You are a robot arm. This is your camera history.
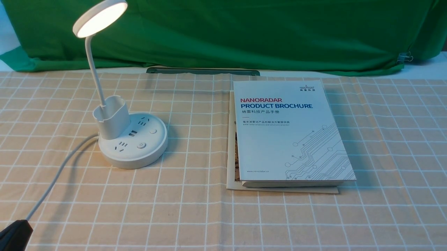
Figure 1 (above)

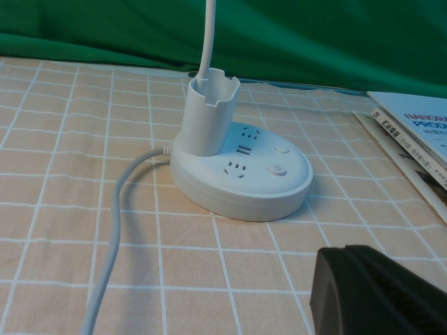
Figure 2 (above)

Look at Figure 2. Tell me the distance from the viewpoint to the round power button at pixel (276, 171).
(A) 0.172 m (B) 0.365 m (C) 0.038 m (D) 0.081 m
(B) 0.365 m
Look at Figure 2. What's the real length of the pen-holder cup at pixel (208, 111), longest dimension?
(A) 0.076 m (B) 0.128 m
(A) 0.076 m
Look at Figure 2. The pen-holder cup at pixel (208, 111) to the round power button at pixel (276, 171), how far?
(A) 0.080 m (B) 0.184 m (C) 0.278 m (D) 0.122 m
(A) 0.080 m
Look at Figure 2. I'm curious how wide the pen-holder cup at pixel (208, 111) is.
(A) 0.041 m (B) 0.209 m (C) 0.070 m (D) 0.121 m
(A) 0.041 m
